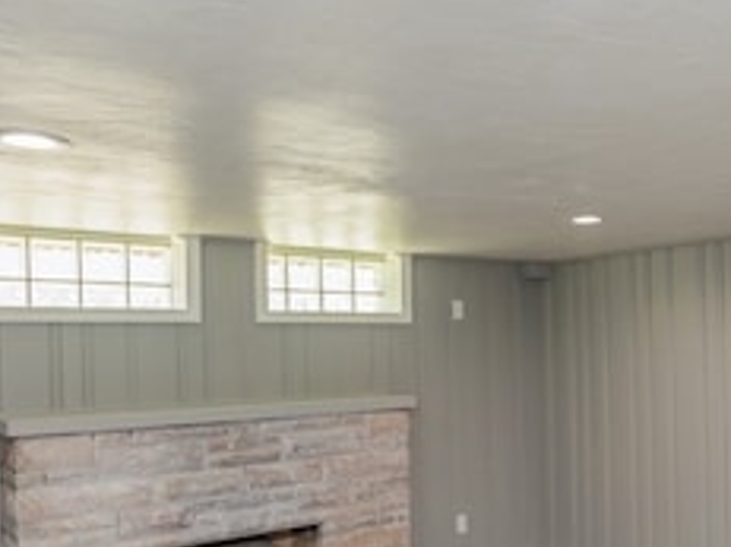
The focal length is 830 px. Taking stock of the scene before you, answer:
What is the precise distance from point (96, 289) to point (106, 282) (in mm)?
56

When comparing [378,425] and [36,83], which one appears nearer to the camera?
[36,83]

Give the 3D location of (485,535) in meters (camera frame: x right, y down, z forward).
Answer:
(0.86, 1.87, 5.71)

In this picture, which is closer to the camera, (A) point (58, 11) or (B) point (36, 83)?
(A) point (58, 11)

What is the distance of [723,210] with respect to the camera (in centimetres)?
377

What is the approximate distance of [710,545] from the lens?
4640mm

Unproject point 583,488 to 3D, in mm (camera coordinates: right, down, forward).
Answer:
(1561, 1548, 5641)

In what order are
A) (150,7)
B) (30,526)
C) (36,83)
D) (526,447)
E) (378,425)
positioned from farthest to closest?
(526,447) > (378,425) > (30,526) > (36,83) > (150,7)

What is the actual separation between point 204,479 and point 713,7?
3612 millimetres

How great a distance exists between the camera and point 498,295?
5.96m

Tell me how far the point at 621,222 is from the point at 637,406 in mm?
1650

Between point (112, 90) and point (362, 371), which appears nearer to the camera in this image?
point (112, 90)

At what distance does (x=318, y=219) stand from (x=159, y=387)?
1.34 m

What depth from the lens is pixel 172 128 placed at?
2684mm

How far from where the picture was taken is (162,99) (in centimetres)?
240

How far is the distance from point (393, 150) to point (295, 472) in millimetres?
2465

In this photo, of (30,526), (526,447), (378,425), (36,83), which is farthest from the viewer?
(526,447)

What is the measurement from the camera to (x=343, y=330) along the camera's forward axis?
213 inches

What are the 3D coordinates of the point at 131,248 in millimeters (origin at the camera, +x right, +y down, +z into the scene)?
(-1143, -98, 4959)

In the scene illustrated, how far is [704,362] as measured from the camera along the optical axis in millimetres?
4783

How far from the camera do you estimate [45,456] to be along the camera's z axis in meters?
4.19

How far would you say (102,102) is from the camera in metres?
2.46

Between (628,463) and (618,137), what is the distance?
3371 millimetres
